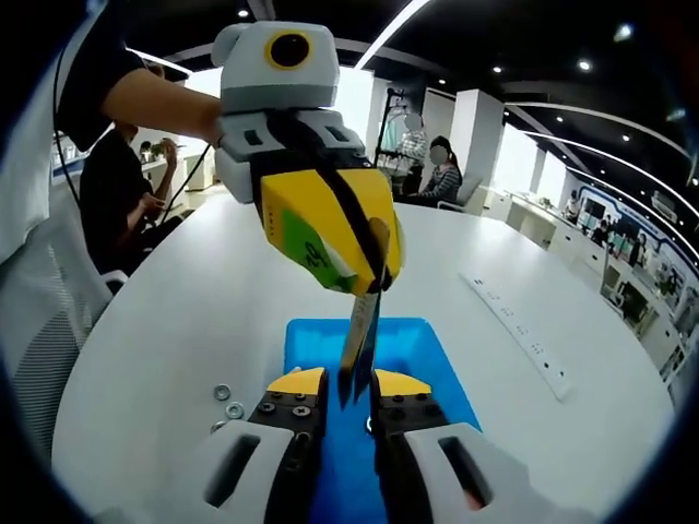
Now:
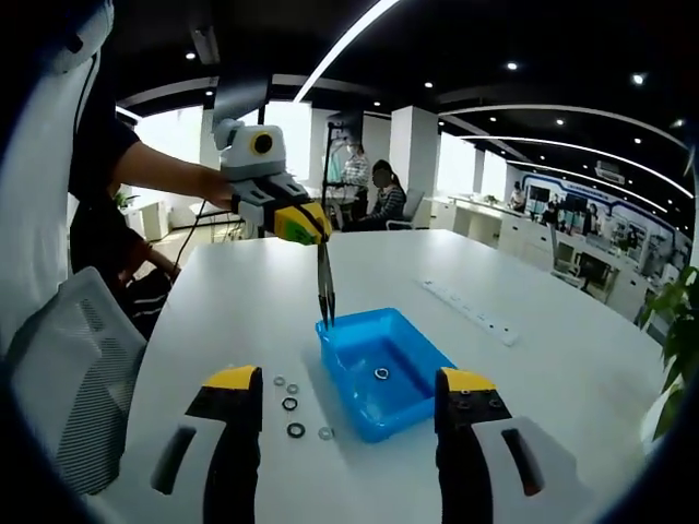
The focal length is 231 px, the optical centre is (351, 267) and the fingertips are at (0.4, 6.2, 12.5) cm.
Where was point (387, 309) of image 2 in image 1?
[415, 319]
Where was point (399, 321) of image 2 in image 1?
[427, 342]
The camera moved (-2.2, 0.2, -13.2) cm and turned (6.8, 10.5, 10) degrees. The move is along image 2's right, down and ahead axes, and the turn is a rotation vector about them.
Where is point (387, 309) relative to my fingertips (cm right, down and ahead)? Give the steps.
Match in image 1: (415, 319)
Lens distortion: small
Corrected for the turn = (415, 319) rotated by (-6.8, -10.5, -10) degrees = (383, 338)
Disparity in y = 338 − 309 = 29 px
Pixels from centre = 338 − 267 = 71 px
Depth = (focal length × move down − pixels from centre × move ahead) ÷ disparity = (231 × 0.2 − 71 × (-13.2)) ÷ 29 = (46.2 − (-937.2)) ÷ 29 = 983.4 ÷ 29 = 33.9 cm
Right of the camera ≈ 5.4 cm
Down from the camera ≈ 6.4 cm
Offset = (right, down, depth) − fingertips = (5.4, 6.4, 33.9) − (0.4, 6.2, 12.5) = (5.0, 0.2, 21.4) cm
Would closing now pinch that exact spot? no
